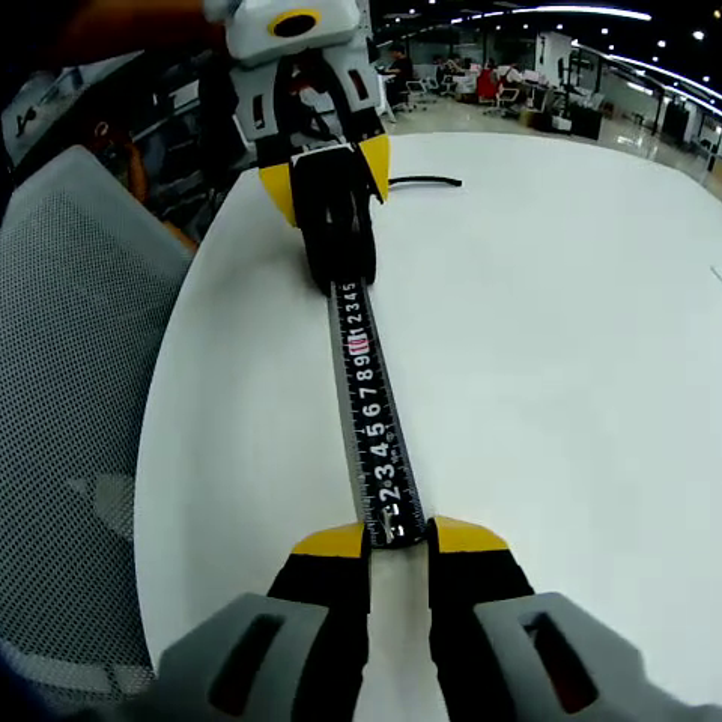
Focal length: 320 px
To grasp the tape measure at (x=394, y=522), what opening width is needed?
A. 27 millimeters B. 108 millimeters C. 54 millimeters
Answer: A.
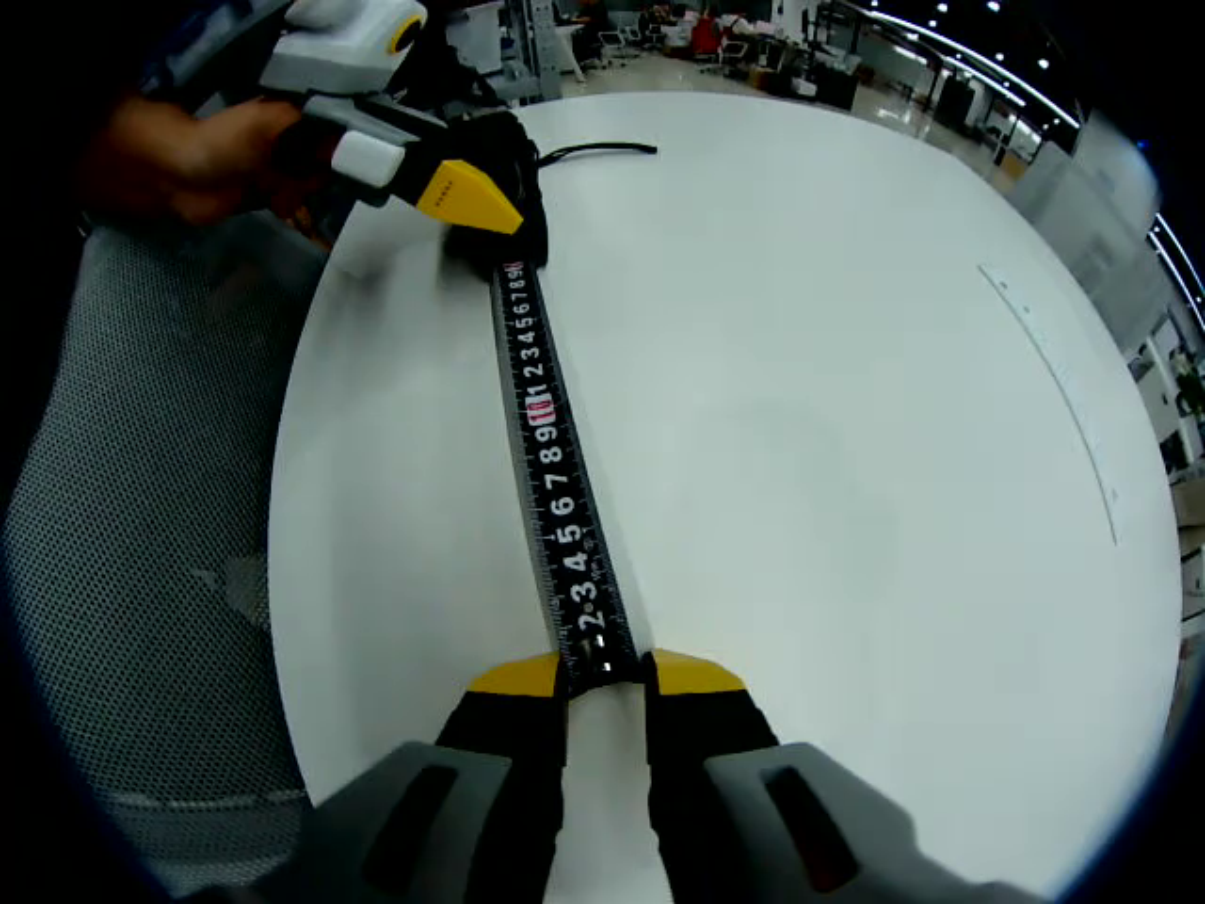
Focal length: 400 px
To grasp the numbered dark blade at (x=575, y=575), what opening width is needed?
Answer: 24 millimeters
